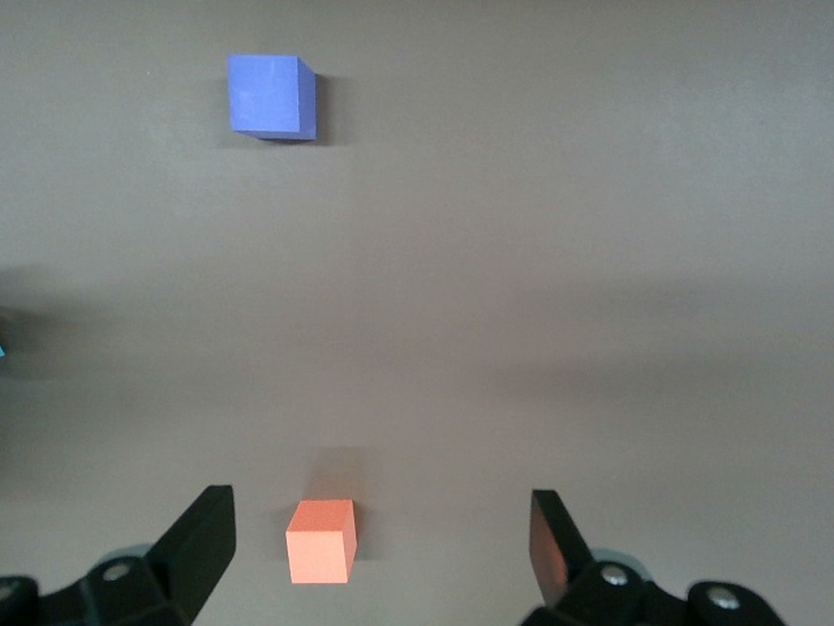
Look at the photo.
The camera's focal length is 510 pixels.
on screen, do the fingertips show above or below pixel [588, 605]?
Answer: above
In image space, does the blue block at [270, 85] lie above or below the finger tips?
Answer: above
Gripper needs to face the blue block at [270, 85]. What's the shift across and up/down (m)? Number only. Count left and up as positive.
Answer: [0.113, 0.221]
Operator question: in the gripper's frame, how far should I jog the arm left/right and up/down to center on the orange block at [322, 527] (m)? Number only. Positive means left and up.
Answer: [0.089, -0.205]
